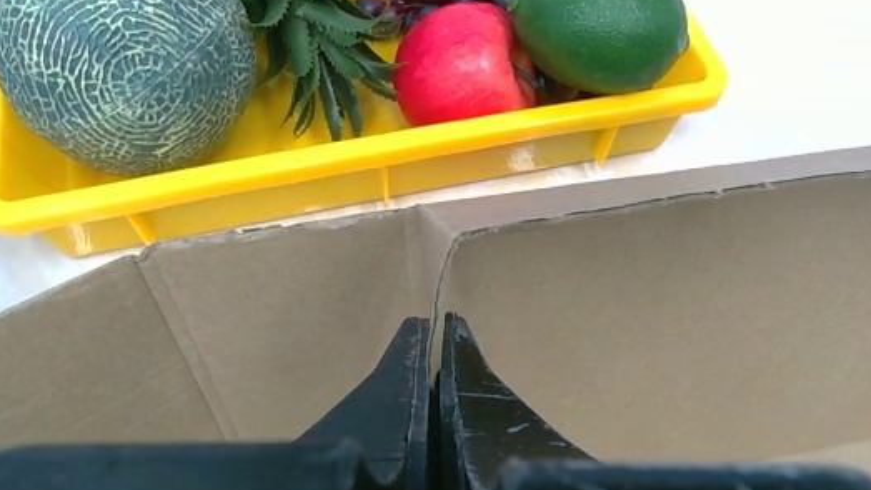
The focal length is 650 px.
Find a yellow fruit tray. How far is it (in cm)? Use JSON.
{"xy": [270, 174], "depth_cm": 29.9}
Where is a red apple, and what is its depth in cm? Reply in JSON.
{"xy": [460, 60], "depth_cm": 31.9}
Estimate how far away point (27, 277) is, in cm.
33.5
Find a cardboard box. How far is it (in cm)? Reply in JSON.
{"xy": [760, 310], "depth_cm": 19.4}
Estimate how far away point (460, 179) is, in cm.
36.3
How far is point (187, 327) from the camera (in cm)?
18.0
